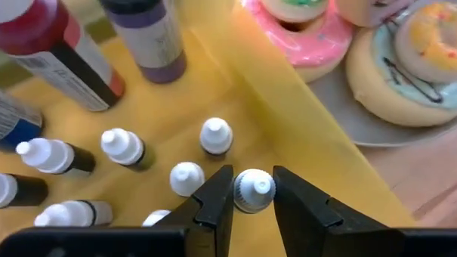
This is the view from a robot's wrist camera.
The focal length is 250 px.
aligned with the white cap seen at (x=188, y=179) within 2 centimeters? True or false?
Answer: false
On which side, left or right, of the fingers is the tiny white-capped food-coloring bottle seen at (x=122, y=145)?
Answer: left
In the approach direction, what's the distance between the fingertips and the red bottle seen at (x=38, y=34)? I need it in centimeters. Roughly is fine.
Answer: approximately 1 centimeter
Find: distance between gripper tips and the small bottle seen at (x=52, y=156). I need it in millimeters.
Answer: approximately 103 millimeters
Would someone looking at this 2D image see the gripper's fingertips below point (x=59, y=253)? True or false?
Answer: false
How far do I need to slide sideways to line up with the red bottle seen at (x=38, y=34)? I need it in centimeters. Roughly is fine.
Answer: 9 centimeters to the left
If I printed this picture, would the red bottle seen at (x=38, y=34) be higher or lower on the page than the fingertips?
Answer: higher
